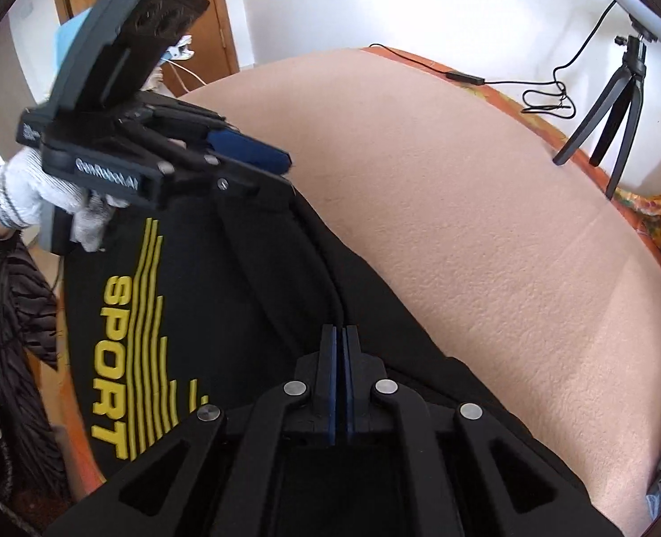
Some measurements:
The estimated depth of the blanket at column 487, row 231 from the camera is 168 mm.
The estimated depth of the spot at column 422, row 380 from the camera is 113 mm.
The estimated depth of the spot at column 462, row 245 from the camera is 163 mm.
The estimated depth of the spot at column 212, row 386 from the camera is 119 mm.
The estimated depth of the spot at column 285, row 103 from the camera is 290 mm.
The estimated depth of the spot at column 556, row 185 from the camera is 192 mm.
